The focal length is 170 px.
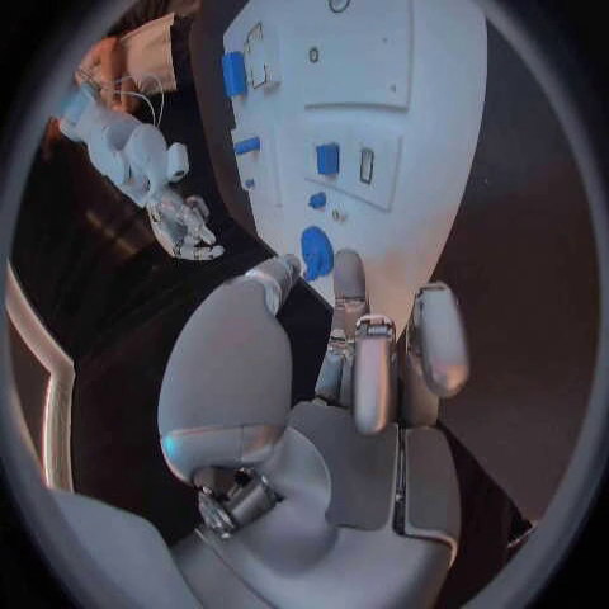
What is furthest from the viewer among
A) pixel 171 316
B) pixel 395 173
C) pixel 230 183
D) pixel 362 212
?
pixel 171 316

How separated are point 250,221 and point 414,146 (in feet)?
1.355

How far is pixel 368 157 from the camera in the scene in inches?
4.52

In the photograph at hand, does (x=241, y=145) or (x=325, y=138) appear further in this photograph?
(x=241, y=145)

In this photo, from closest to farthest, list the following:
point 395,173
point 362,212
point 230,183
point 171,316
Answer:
point 395,173
point 362,212
point 230,183
point 171,316

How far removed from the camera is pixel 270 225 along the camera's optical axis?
33.0cm

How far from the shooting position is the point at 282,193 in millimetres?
242

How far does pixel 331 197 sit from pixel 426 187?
0.103 meters

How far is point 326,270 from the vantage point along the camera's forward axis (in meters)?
0.236

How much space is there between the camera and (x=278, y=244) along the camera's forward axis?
0.345 metres

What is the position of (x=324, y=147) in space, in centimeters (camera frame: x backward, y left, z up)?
(-12.4, -1.6, 11.0)

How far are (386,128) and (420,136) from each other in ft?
0.088

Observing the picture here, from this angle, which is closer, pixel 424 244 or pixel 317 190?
pixel 424 244

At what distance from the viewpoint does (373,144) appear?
106mm

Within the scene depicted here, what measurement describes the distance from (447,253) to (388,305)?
3.45 inches

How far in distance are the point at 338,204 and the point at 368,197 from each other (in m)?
0.046

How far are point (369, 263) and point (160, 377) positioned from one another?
37.20 inches

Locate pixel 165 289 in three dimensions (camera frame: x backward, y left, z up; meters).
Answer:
(-0.937, 0.970, 0.082)

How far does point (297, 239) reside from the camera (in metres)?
0.278

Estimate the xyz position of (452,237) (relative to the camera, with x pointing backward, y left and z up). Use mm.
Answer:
(-96, -111, 41)

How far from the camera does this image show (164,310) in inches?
33.30

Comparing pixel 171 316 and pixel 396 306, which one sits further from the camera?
pixel 171 316

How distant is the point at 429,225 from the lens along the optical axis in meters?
0.107
